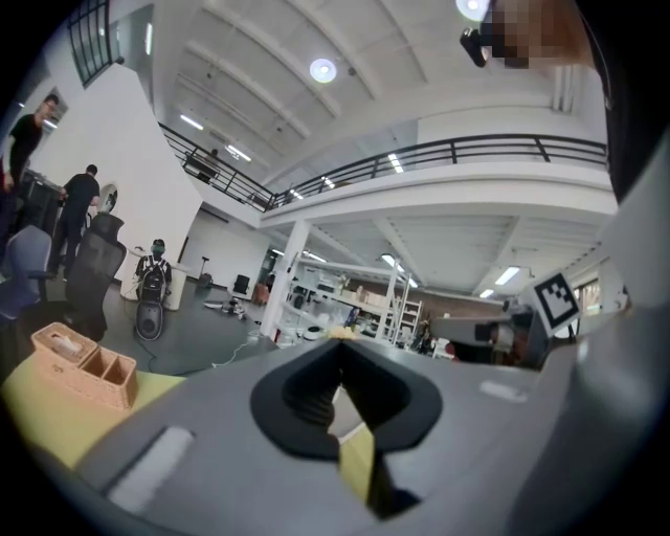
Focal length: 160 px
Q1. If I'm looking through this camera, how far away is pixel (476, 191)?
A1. 1.25 m

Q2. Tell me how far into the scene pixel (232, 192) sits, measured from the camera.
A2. 4.41 m

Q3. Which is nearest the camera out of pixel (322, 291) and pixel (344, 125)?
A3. pixel (322, 291)

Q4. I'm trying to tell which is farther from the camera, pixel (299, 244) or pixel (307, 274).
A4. pixel (307, 274)

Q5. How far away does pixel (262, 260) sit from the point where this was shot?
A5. 5.95 m

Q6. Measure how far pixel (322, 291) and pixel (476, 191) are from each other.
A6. 2.24 m

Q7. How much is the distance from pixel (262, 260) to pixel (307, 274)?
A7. 2.82 m

